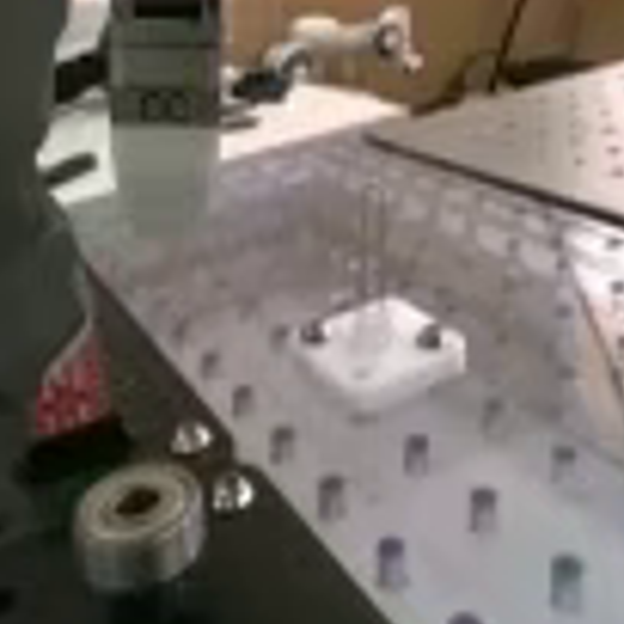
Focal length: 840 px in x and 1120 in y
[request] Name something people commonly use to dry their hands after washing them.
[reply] A towel
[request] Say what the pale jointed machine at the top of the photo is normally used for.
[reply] Moving and handling objects automatically
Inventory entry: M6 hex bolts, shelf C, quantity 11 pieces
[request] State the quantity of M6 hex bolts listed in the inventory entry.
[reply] 11 pieces
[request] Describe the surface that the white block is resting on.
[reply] A clear panel with a grid of holes
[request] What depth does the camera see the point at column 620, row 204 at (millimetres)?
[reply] 338 mm.
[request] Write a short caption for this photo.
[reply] A white block with two dark fasteners sits on a clear perforated panel, with a robot arm in the background.
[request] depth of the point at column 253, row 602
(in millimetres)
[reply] 157 mm.
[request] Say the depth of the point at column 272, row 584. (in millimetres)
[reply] 161 mm.
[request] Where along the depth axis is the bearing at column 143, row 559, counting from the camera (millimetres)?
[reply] 147 mm.
